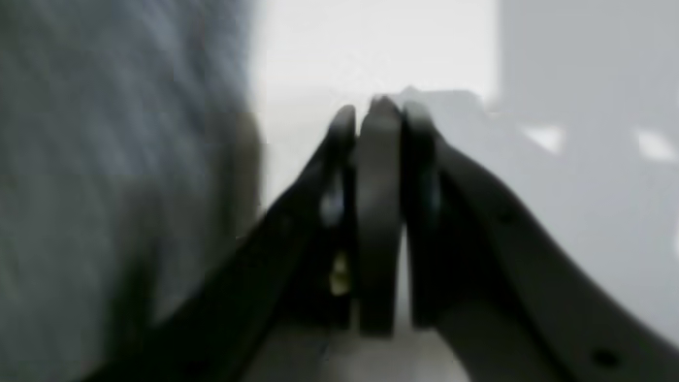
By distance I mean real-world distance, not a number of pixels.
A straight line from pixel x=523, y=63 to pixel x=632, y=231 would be 3.8 centimetres long.
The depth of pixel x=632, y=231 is 9.7 centimetres.
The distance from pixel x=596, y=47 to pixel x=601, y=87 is 0.8 centimetres.
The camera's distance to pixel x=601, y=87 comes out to 9.6 centimetres.
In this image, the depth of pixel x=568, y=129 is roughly 9.8 centimetres.
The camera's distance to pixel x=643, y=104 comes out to 9.4 centimetres.
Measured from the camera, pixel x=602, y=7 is 9.4 centimetres away.
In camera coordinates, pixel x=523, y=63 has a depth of 9.9 centimetres.
